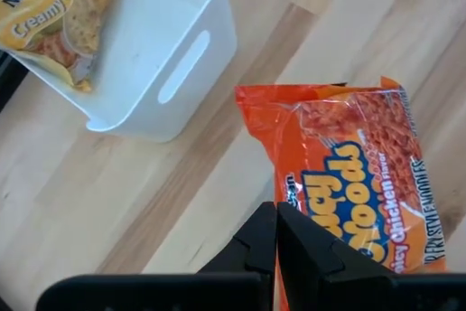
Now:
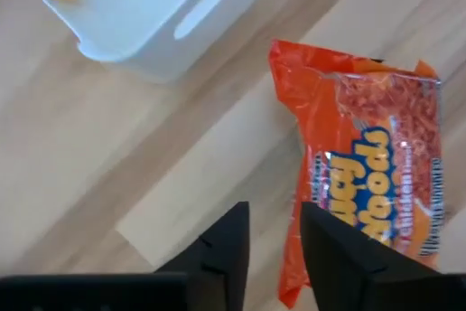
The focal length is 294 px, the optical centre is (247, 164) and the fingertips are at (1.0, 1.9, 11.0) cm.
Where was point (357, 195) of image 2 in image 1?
[338, 208]
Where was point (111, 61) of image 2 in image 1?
[108, 130]
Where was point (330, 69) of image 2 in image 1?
[294, 100]
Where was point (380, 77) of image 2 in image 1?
[342, 97]
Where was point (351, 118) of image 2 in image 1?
[319, 138]
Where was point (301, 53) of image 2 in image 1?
[264, 92]
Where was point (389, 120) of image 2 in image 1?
[358, 134]
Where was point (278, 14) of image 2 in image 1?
[252, 65]
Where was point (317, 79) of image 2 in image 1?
[280, 110]
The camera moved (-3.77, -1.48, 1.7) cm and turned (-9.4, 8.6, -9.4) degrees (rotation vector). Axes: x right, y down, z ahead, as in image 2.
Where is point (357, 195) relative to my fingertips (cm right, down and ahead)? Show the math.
Match in image 1: (338, 208)
Lens distortion: small
Corrected for the turn = (338, 208) rotated by (9.4, -8.6, 9.4) degrees = (287, 169)
Shift in x = 287 - 357 = -70 px
Pixels from centre = 287 - 247 = 40 px
Depth = (focal length * move right - pixels from centre * move ahead) / shift = (294 * (-3.77) - 40 * 1.7) / (-70) = (-1108.38 - 68) / (-70) = -1176.38 / (-70) = 16.8 cm
Right of the camera = (x - centre x) * depth / focal length = (357 - 247) * 16.8 / 294 = 6.3 cm
Down from the camera = (y - centre y) * depth / focal length = (195 - 164) * 16.8 / 294 = 1.8 cm
From the fingertips = (right, down, depth) - fingertips = (6.3, 1.8, 16.8) - (1.0, 1.9, 11.0) = (5.3, -0.1, 5.8) cm
Between the fingers? no
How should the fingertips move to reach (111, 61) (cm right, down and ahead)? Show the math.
Match in image 1: (108, 130)
Lens distortion: small
Corrected for the turn = (108, 130) rotated by (9.4, -8.6, 9.4) degrees = (55, 45)
Shift in x = 55 - 111 = -56 px
Pixels from centre = 55 - 247 = -192 px
Depth = (focal length * move right - pixels from centre * move ahead) / shift = (294 * (-3.77) - (-192) * 1.7) / (-56) = (-1108.38 - (-326.4)) / (-56) = -781.98 / (-56) = 14.0 cm
Right of the camera ≈ -6.6 cm
Down from the camera ≈ -5.0 cm
From the fingertips = (right, down, depth) - fingertips = (-6.6, -5.0, 14.0) - (1.0, 1.9, 11.0) = (-7.6, -6.9, 3.0) cm
Between the fingers? no
